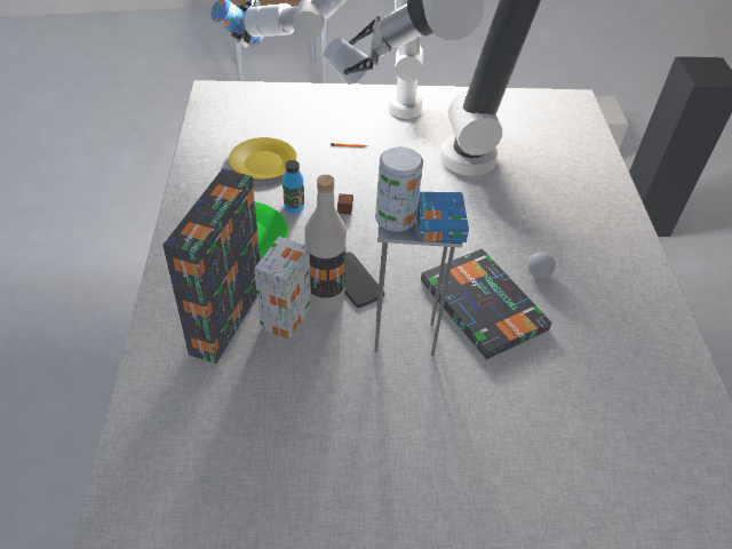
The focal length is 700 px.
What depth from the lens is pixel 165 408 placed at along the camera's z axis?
47.94 inches

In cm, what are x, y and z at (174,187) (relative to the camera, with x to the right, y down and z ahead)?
(-44.2, -20.2, 162.0)

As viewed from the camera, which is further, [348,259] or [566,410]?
[348,259]

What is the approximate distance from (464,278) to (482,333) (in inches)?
5.61

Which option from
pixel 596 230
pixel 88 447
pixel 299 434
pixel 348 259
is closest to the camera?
pixel 299 434

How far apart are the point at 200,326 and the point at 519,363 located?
58.9 cm

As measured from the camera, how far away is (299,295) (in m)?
1.302

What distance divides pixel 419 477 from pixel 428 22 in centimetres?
81.3

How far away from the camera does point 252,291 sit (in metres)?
1.365

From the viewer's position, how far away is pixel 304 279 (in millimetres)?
1303

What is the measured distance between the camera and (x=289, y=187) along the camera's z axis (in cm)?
152.0

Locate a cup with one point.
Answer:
[344, 60]

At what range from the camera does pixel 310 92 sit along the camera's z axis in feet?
6.281

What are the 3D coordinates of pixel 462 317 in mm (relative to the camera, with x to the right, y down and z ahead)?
(187, 83, 1356)

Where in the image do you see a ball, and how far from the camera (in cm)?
[541, 264], 143.0 cm

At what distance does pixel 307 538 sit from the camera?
107.4 centimetres

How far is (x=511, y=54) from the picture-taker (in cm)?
149.4

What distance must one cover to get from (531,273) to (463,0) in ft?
1.818

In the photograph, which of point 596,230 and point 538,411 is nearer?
point 538,411

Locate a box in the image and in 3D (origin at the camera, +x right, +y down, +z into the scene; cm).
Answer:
[283,287], at (-14.5, 2.3, 122.8)
